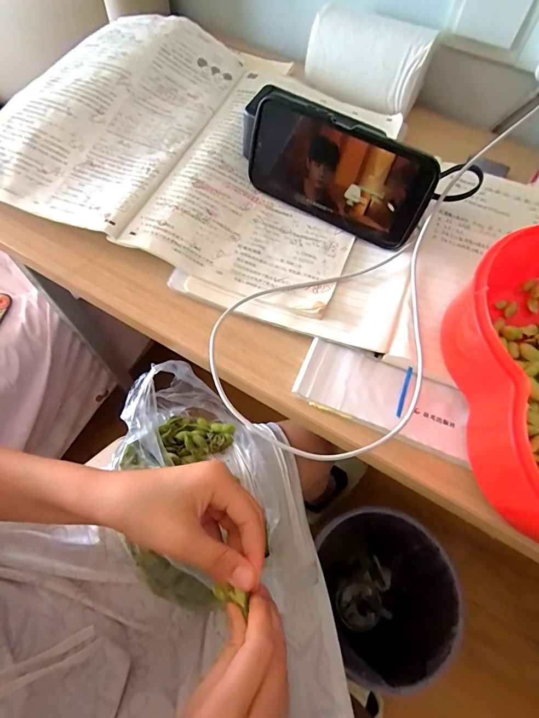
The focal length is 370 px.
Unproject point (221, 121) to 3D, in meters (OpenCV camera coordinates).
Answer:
(-0.053, -0.260, 0.405)

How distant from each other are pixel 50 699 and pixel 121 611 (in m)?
0.11

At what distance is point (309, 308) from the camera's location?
1.017ft

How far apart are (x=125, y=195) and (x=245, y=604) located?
35.2cm

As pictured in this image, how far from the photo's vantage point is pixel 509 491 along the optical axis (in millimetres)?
256

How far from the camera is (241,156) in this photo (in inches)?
15.02

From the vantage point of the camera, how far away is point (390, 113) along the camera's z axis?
1.403 feet

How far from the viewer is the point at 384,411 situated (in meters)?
0.28

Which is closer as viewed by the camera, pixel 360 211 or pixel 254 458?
pixel 360 211

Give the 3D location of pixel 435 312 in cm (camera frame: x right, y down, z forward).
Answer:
(14.0, -3.9, 31.3)

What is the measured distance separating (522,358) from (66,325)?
26.35 inches

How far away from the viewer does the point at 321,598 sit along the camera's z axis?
0.49 metres

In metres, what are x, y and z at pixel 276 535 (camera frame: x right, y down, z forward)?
(0.010, 0.230, 0.483)

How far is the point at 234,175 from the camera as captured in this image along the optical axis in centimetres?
37.3

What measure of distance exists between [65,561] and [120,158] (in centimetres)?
42.8

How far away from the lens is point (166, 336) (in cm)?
32.4

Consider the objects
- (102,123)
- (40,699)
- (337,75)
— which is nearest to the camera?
(40,699)

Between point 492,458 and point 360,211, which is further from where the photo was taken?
point 360,211

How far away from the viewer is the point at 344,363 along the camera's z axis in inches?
11.86

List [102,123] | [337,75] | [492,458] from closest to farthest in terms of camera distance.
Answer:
1. [492,458]
2. [102,123]
3. [337,75]

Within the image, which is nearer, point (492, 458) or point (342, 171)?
point (492, 458)

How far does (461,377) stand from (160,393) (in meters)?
0.33
